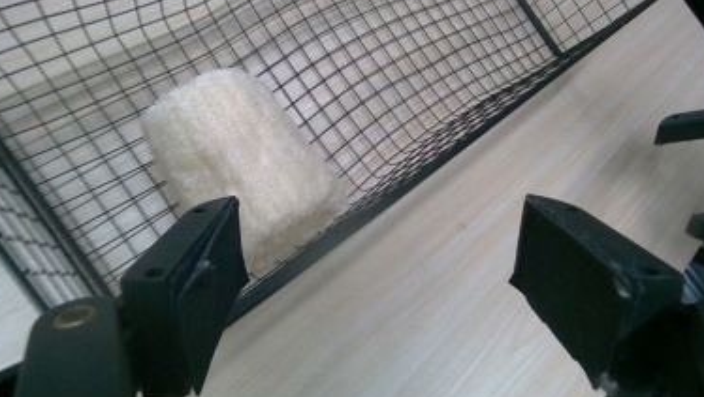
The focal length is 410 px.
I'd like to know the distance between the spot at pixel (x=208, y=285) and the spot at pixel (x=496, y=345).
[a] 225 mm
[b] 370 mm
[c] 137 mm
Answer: a
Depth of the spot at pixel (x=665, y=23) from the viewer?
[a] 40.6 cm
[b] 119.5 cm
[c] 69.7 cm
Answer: a
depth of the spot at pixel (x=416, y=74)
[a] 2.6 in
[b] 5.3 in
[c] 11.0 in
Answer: c
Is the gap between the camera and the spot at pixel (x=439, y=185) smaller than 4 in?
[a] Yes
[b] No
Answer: b
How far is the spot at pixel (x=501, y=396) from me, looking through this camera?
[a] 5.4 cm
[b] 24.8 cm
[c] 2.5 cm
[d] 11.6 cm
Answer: b
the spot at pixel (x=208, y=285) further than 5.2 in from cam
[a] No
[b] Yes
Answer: a
